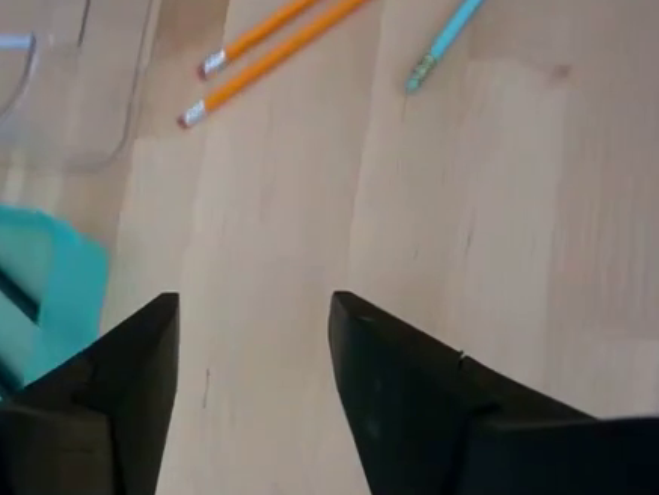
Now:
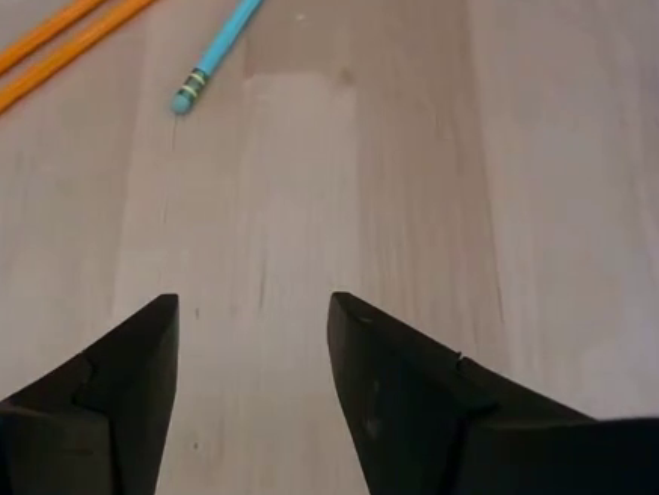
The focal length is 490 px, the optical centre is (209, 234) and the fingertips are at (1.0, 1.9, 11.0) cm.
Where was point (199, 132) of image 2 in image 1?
[425, 109]
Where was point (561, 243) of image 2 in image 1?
out of view
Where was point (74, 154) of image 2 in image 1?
[317, 121]
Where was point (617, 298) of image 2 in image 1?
out of view
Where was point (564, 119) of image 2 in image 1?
out of view
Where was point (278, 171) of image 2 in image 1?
[491, 149]
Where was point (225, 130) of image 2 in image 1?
[448, 110]
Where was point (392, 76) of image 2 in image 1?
[607, 72]
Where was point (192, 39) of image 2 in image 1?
[423, 25]
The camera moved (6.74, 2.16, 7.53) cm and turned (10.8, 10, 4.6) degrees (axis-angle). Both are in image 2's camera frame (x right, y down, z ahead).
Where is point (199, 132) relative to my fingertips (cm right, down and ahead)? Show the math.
In image 1: (425, 109)
Lens distortion: small
Without the rotation = (425, 109) rotated by (-10.8, -10, -4.6) degrees = (318, 196)
Disparity in x = 318 - 199 = 119 px
Pixels from centre = 318 - 209 = 109 px
Depth = (focal length × move right - pixels from centre × move ahead) / disparity = (490 × 6.74 - 109 × 7.53) / 119 = (3302.6 - 820.77) / 119 = 2481.83 / 119 = 20.9 cm
Right of the camera = (x - centre x) × depth / focal length = (199 - 209) × 20.9 / 490 = -0.4 cm
Down from the camera = (y - centre y) × depth / focal length = (132 - 234) × 20.9 / 490 = -4.4 cm
Offset = (right, down, depth) - fingertips = (-0.4, -4.4, 20.9) - (1.0, 1.9, 11.0) = (-1.4, -6.3, 9.9) cm
Between the fingers? no
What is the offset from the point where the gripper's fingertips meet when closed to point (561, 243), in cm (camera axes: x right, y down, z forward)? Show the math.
In image 1: out of view, so can't triangulate
Estimated depth ≈ 16.8 cm
Right of the camera = (x - centre x) × depth / focal length = (561 - 209) × 16.8 / 490 = 12.1 cm
Down from the camera = (y - centre y) × depth / focal length = (243 - 234) × 16.8 / 490 = 0.3 cm
Offset = (right, down, depth) - fingertips = (12.1, 0.3, 16.8) - (1.0, 1.9, 11.0) = (11.1, -1.6, 5.8) cm
Between the fingers? no
